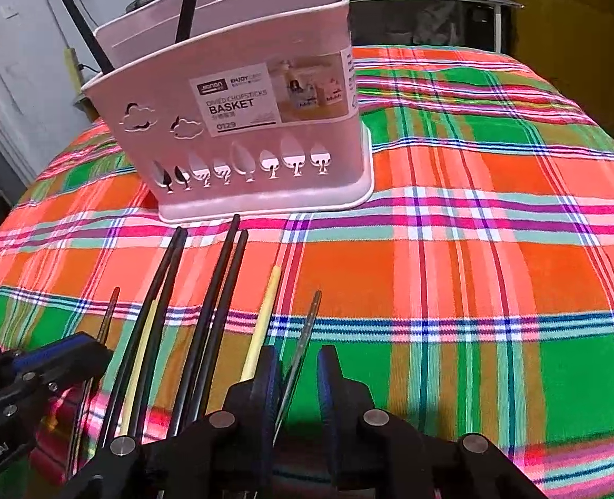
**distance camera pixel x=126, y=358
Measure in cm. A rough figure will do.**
Roughly 14 cm from the viewpoint.

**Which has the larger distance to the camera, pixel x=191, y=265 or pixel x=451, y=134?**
Pixel x=451, y=134 is the more distant one.

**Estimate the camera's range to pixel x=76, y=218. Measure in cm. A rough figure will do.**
Close to 24 cm.

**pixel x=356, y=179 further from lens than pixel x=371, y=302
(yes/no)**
yes

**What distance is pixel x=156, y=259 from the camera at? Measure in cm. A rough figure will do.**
18 cm or so.

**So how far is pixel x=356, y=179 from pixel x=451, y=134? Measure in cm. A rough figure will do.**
About 9 cm, straight-line.

